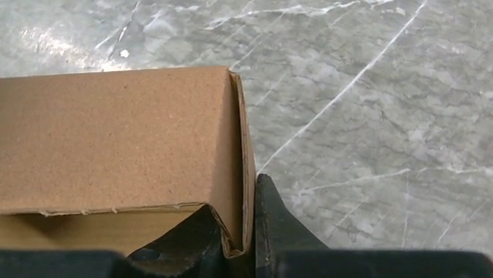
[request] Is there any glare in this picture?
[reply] Yes, light reflects off the shiny surface near the top left.
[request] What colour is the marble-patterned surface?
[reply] Grey with white veins
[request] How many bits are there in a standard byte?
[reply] Eight
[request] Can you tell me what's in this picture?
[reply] A brown cardboard box sits on a grey marble-patterned surface, with dark gripper parts visible along the bottom edge.
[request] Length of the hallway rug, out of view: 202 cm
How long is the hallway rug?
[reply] 202 cm
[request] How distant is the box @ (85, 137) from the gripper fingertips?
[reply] 2.7 inches.
